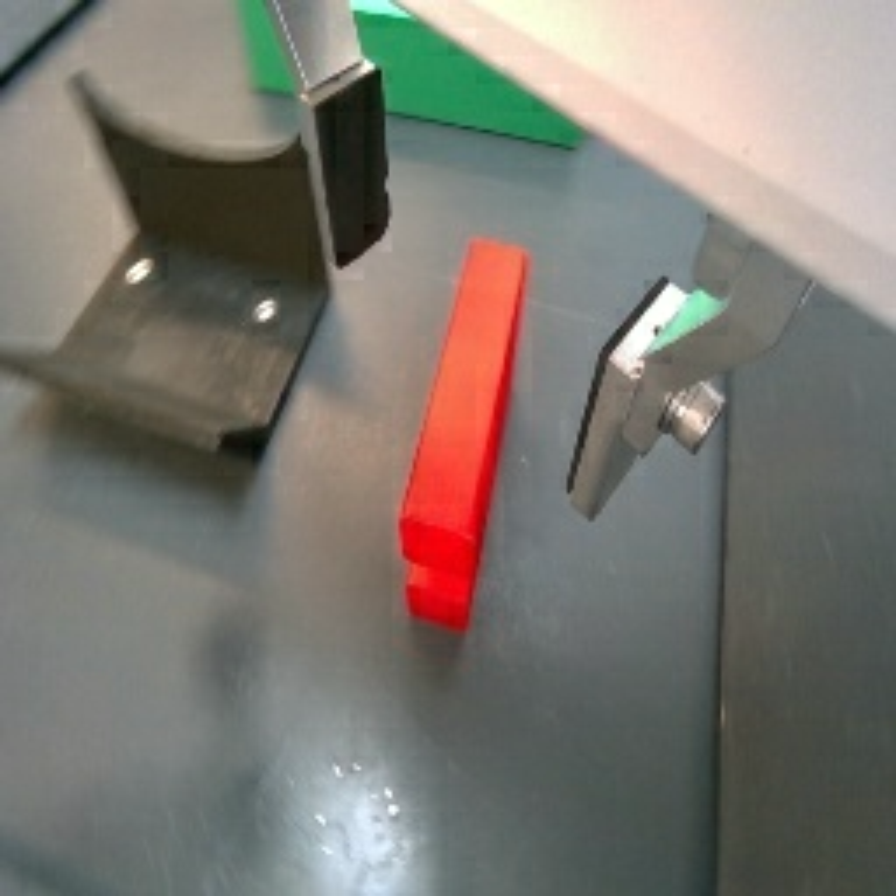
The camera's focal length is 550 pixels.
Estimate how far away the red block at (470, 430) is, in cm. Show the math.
Physical span: about 2.5 cm
Edge pixels: (425, 422), (497, 435)
Span in pixels = sqrt((497 - 425)^2 + (435 - 422)^2) = 73 px
Distance from the camera = focal length * physical span / span in pixels = 550 * 2.5 / 73 = 18.8 cm
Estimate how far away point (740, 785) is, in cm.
18.3
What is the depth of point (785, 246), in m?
0.062
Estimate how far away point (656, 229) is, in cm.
32.0
